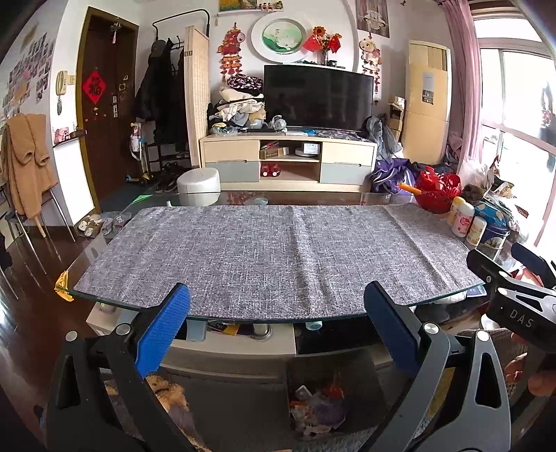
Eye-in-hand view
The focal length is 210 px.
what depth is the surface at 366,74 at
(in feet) 5.6
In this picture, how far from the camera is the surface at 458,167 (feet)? 4.6
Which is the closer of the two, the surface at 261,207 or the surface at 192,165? surface at 261,207
